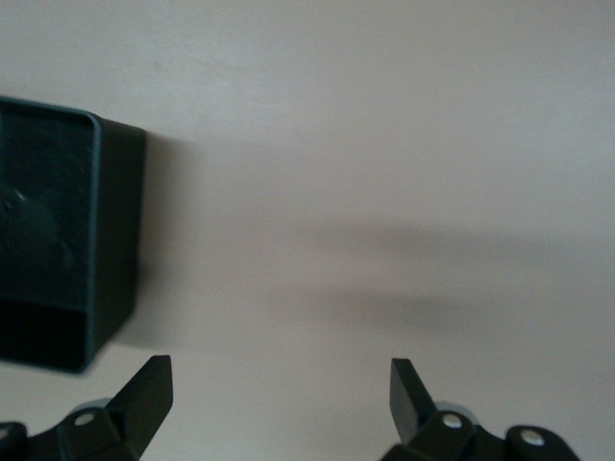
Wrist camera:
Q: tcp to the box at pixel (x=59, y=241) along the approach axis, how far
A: The fingertips would come level with the box at pixel (x=59, y=241) after a forward move of 25.9 centimeters.
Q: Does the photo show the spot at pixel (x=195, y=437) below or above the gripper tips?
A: In the photo, the spot at pixel (x=195, y=437) is below the gripper tips.
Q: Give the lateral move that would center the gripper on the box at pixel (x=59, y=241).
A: Compared with the fingertips, the box at pixel (x=59, y=241) sits off to the side by 27.0 centimeters left.
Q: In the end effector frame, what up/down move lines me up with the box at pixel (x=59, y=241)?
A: In gripper coordinates, the vertical delta from the gripper's pointing axis to the box at pixel (x=59, y=241) is 1.9 centimeters up.
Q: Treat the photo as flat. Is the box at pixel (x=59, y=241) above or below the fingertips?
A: The box at pixel (x=59, y=241) appears above the fingertips in the photo.
